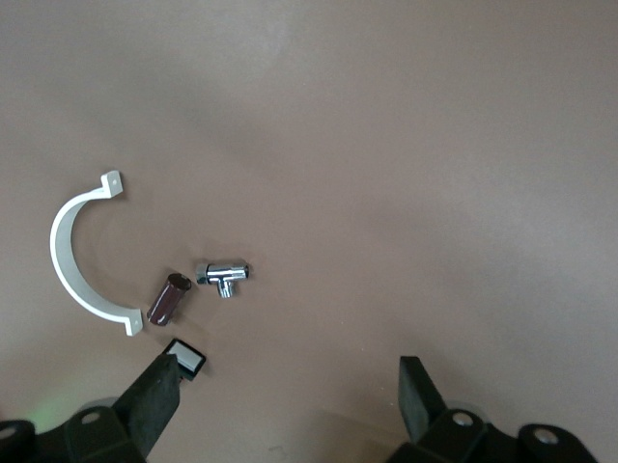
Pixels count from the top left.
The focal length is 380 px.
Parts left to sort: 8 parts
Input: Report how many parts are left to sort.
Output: 8 parts
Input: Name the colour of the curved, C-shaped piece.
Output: white
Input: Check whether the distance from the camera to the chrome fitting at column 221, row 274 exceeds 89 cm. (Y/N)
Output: N
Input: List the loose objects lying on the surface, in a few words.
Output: curved bracket, dark cylinder, T-shaped metal fitting, small black-and-white block
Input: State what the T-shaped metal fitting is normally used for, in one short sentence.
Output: It is used to join pipes or hoses together.
